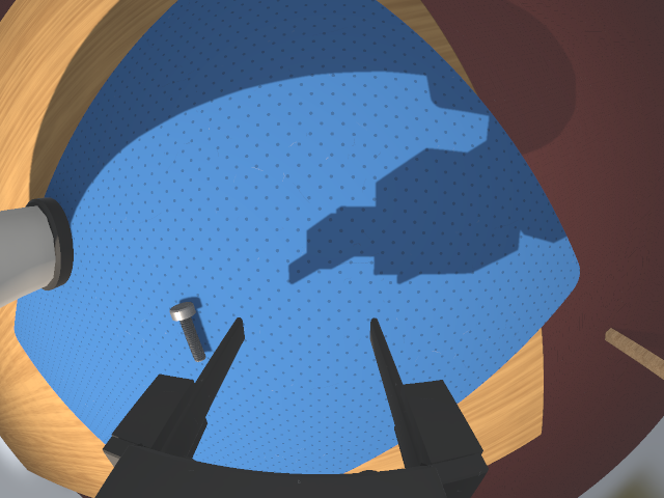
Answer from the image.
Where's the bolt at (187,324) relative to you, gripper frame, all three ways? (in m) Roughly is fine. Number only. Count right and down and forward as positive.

(-0.09, +0.02, +0.04)

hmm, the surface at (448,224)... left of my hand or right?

right

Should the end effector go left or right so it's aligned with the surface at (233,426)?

left

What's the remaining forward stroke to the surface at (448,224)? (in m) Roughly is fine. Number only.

0.05

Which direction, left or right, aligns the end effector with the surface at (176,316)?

left

